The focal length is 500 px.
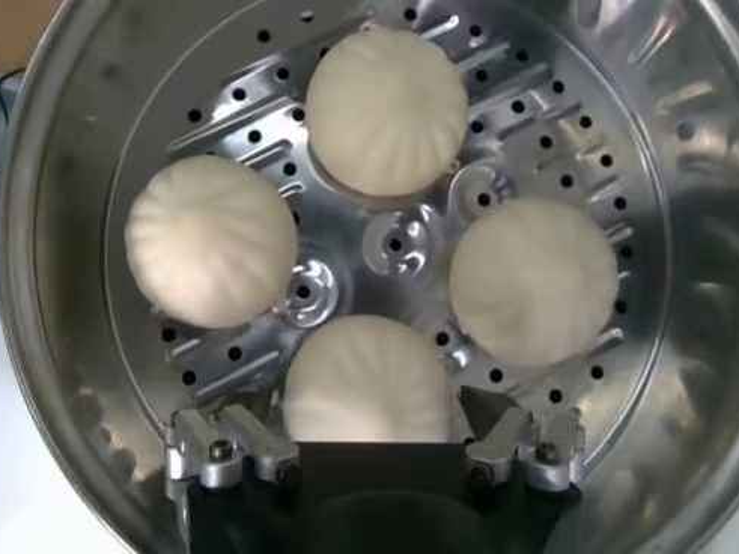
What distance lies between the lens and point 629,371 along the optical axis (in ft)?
0.832

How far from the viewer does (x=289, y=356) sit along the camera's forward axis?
0.241 meters

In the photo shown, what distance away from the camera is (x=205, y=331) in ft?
0.780

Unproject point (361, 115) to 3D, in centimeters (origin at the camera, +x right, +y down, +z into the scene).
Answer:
(-0.4, -6.9, 21.6)

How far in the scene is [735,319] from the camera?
20.3cm

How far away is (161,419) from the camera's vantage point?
0.228 m

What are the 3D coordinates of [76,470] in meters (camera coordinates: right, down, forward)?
(-0.098, 0.064, 0.159)

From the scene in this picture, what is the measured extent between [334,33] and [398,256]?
0.118 m

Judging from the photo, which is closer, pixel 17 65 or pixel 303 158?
pixel 303 158

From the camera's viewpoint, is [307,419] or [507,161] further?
[507,161]

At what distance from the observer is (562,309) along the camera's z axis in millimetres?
213

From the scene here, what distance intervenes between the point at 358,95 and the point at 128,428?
173mm

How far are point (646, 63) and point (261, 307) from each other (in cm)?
20.4

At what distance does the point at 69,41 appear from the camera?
175 mm

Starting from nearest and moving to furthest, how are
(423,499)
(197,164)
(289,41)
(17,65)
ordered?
(423,499)
(197,164)
(289,41)
(17,65)

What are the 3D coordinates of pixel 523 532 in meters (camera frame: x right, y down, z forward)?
(0.040, 0.067, 0.131)

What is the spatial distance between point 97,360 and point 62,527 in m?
0.242

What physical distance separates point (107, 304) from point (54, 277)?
0.043m

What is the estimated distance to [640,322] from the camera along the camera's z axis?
10.02 inches

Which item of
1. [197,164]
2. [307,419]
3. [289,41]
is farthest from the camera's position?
[289,41]

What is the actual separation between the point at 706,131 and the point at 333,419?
0.654 feet

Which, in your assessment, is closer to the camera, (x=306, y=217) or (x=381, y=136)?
(x=381, y=136)

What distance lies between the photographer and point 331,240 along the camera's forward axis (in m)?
0.247
